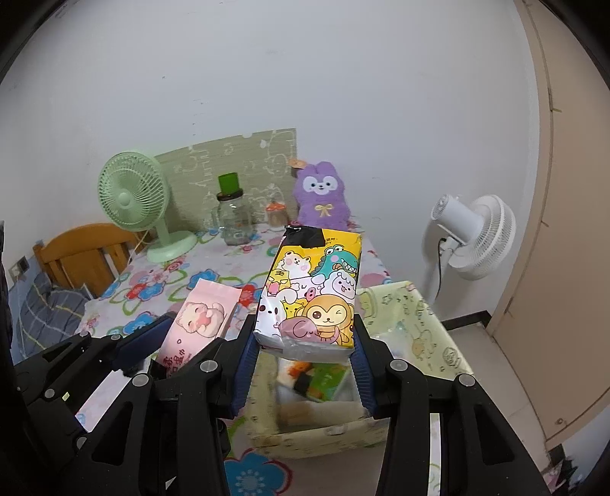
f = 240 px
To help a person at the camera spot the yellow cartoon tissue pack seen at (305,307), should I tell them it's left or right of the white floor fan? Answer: left
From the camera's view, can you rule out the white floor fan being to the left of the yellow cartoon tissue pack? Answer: yes
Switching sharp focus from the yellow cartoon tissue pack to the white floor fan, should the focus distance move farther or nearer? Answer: farther
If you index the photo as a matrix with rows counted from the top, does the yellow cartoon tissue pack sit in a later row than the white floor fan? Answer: yes
